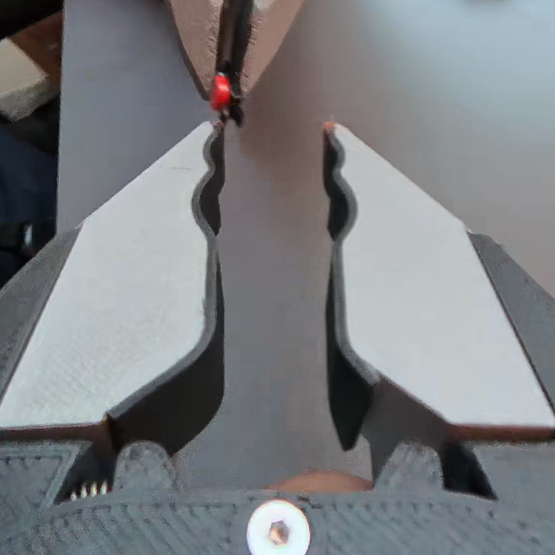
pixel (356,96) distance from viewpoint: 20.4 cm
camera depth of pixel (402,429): 7.2 cm
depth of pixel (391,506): 5.8 cm
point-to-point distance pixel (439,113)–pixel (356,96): 3.4 cm
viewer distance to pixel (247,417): 18.2 cm
